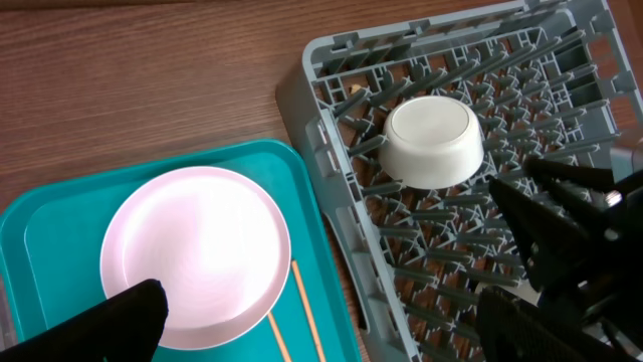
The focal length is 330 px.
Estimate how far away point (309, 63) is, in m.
0.314
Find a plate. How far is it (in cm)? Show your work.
Location: (197, 236)
Edges: (132, 195), (264, 315)
Size in pixels = √((264 − 132)² + (315 − 195)²) = 178 px
Real size ≈ 18.5 cm
Depth = focal length × real size ÷ size in pixels = 330 × 18.5 ÷ 178 = 34.3 cm
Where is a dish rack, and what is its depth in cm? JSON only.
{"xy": [503, 56], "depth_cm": 47.4}
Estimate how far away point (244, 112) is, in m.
0.392
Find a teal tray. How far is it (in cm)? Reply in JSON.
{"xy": [58, 216], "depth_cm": 31.7}
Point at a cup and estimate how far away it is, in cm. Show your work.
Location: (432, 152)
Edges: (388, 142), (481, 142)
Size in pixels = 481 − 388 = 93 px
Real size ≈ 10.1 cm
Depth = focal length × real size ÷ size in pixels = 330 × 10.1 ÷ 93 = 35.8 cm
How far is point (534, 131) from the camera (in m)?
0.501
